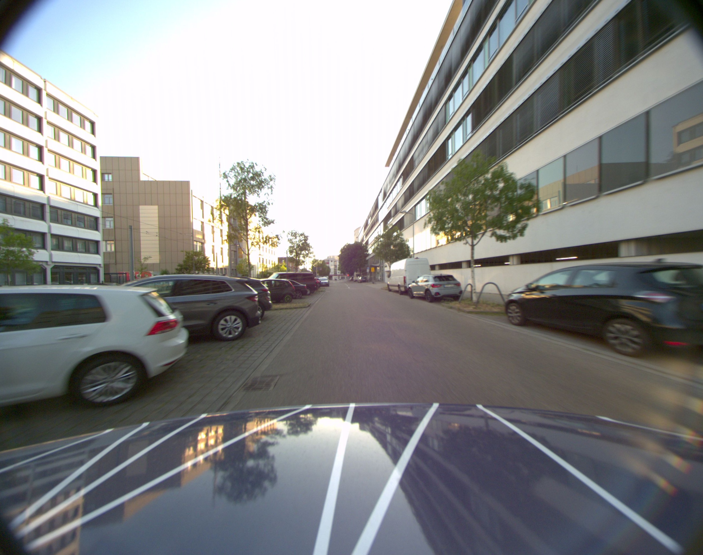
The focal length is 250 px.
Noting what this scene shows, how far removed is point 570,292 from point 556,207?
7.97 meters

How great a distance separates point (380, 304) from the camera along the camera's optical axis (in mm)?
13640

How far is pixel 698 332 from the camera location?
3.43 metres

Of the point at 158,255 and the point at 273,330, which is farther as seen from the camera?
the point at 158,255

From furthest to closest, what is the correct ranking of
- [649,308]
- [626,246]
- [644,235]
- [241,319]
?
1. [626,246]
2. [644,235]
3. [241,319]
4. [649,308]

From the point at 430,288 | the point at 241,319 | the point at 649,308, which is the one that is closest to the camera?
the point at 649,308

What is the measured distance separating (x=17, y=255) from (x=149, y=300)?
23.6 meters

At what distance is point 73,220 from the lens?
30213mm

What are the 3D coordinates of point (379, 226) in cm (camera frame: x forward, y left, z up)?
(5741, -615, 1259)

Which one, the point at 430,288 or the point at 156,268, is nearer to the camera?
the point at 430,288

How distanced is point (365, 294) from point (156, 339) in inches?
728

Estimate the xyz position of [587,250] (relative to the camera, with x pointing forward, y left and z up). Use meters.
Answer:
(10.64, -10.09, 1.29)

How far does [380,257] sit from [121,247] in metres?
53.8

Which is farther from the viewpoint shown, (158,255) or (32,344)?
(158,255)

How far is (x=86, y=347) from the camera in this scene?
287 centimetres

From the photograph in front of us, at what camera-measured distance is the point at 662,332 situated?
11.9ft

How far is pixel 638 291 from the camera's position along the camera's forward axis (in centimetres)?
397

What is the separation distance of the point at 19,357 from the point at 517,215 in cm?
1152

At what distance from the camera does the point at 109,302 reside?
10.6 feet

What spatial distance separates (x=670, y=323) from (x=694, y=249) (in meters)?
8.60

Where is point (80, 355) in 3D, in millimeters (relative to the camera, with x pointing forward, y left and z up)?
(2819, 3114, -864)

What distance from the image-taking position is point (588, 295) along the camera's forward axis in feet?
15.7

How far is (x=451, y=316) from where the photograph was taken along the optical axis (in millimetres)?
9194
